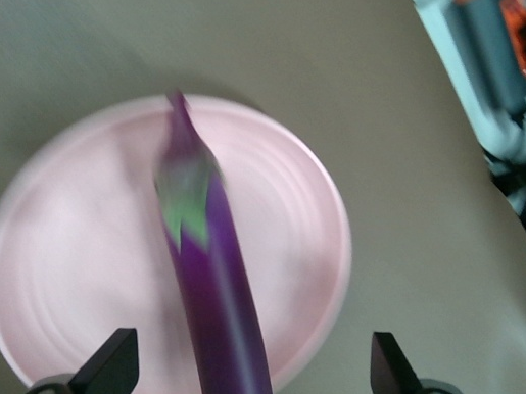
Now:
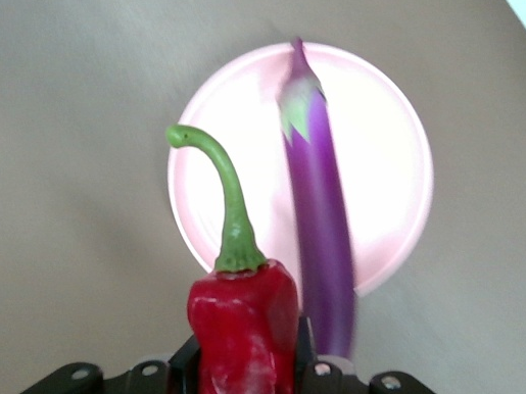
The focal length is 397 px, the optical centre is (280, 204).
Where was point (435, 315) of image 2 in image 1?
[347, 374]
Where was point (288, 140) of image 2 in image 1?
[175, 245]
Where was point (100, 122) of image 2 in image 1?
out of view
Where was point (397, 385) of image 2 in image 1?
on the gripper
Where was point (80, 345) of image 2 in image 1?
out of view
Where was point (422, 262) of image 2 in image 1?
[334, 326]
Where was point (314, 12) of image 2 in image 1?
[197, 39]
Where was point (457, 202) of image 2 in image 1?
[370, 259]
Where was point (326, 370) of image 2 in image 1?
on the gripper
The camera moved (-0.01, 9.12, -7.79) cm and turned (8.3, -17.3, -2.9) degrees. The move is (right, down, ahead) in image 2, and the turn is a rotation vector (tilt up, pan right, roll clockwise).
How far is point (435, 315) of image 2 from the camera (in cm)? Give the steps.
Match in image 1: (347, 374)
Lens distortion: small
Without the rotation = (347, 374) rotated by (-8.3, 17.3, 2.9) degrees = (481, 478)
Disparity in y = 478 − 315 = 163 px
Pixels from centre = 478 − 204 = 274 px
Depth = (focal length × move down − pixels from centre × move ahead) ÷ disparity = (397 × 9.12 − 274 × (-7.79)) ÷ 163 = (3620.64 − (-2134.46)) ÷ 163 = 5755.1 ÷ 163 = 35.3 cm
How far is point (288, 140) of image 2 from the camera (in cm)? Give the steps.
Match in image 1: (175, 245)
Lens distortion: small
Without the rotation = (175, 245) rotated by (-8.3, 17.3, 2.9) degrees = (293, 300)
Disparity in y = 300 − 140 = 160 px
Pixels from centre = 300 − 204 = 96 px
Depth = (focal length × move down − pixels from centre × move ahead) ÷ disparity = (397 × 9.12 − 96 × (-7.79)) ÷ 160 = (3620.64 − (-747.84)) ÷ 160 = 4368.48 ÷ 160 = 27.3 cm
